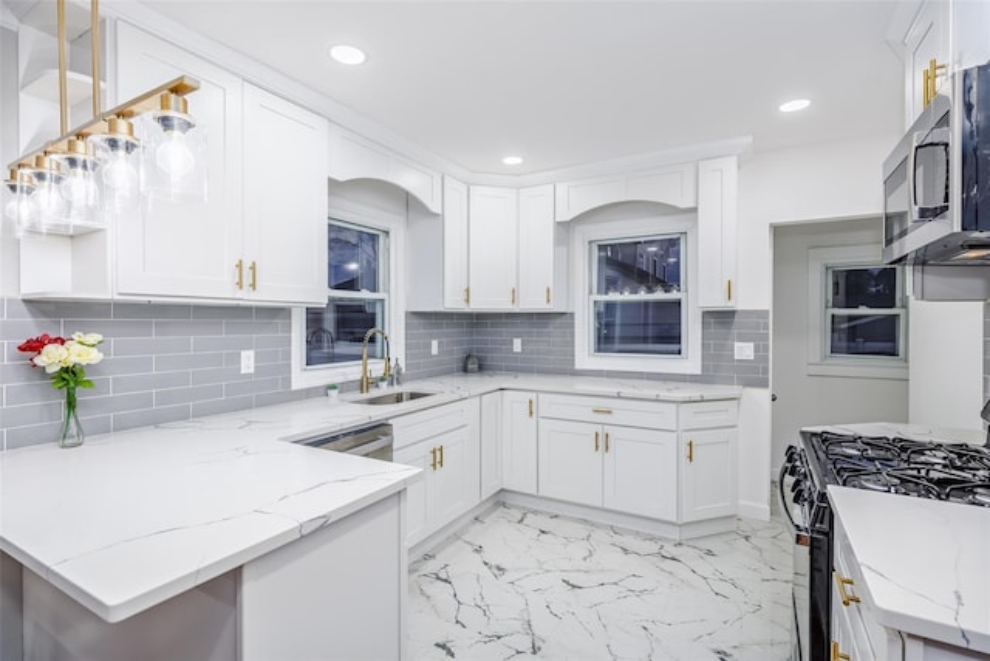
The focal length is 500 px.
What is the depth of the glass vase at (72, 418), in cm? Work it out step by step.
Opposite edges: (72, 387), (71, 447)
Real size ≈ 21.2 cm
Apparent size = √((72 - 71)² + (447 - 387)²) = 60 px
Depth = focal length · real size / apparent size = 500 · 21.2 / 60 = 176.7 cm
